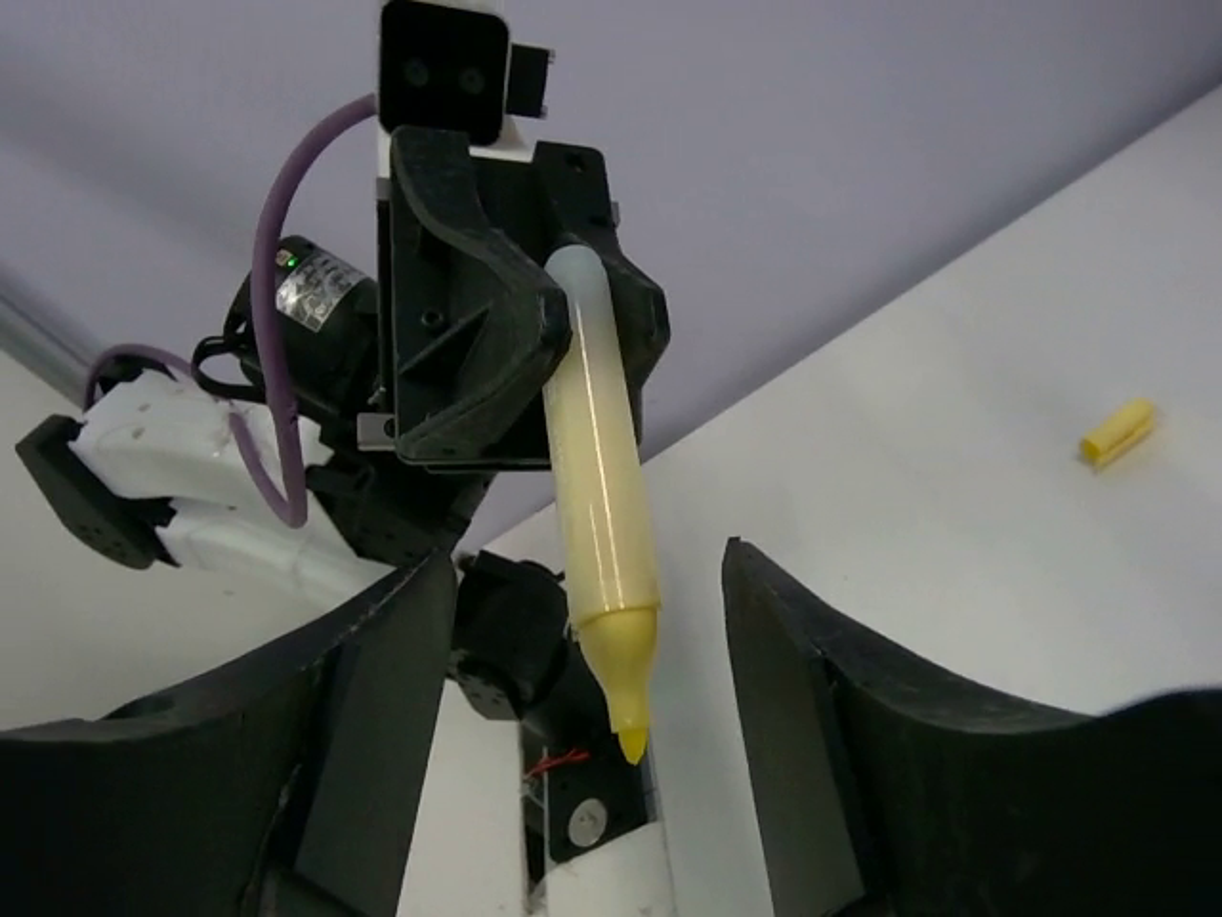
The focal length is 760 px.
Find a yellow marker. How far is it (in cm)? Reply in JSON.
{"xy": [596, 459], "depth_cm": 14.0}
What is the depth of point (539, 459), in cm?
21.2
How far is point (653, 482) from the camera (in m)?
0.703
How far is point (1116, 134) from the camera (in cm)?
62.3
